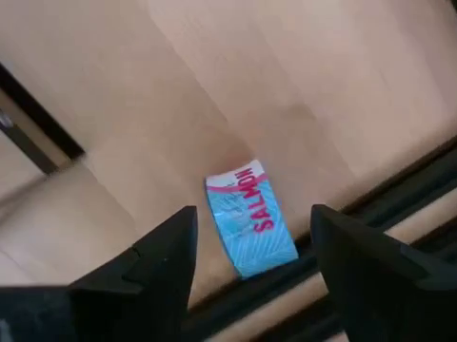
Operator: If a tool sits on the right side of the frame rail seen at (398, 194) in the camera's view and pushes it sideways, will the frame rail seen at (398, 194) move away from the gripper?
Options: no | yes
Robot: no
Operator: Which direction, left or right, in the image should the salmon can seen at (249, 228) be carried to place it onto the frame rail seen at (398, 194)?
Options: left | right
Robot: right
